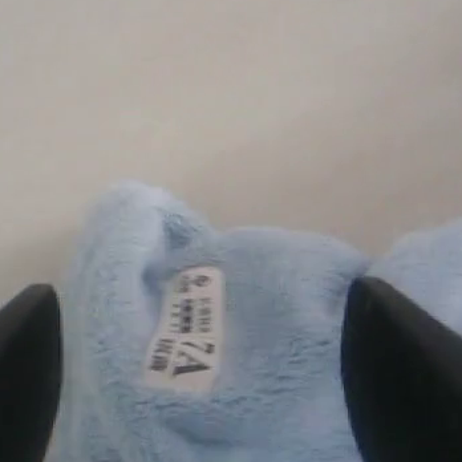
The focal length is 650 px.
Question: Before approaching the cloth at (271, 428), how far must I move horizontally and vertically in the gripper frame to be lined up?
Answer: 17 millimeters right, 53 millimeters down

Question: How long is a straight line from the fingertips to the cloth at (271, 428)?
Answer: 71 millimeters

